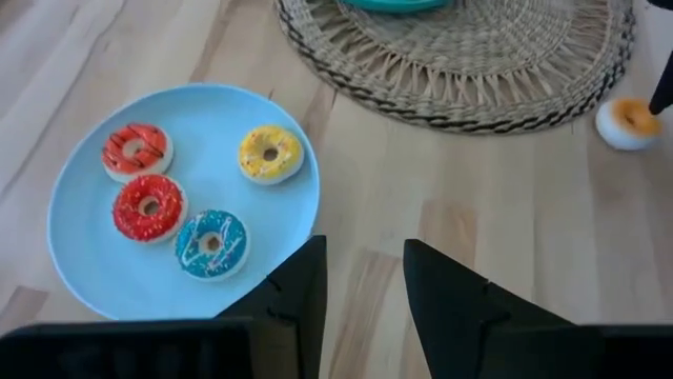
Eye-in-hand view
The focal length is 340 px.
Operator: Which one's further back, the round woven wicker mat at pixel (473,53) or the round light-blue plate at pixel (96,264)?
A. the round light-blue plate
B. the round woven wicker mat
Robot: B
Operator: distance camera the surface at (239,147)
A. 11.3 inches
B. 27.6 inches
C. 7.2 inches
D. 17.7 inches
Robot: A
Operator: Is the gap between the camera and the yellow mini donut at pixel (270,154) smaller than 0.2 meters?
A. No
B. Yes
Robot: A
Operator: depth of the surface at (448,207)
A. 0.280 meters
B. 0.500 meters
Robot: A
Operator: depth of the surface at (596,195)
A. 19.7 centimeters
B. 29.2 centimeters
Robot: B
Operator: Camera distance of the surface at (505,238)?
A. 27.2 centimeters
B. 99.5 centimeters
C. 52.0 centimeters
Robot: A
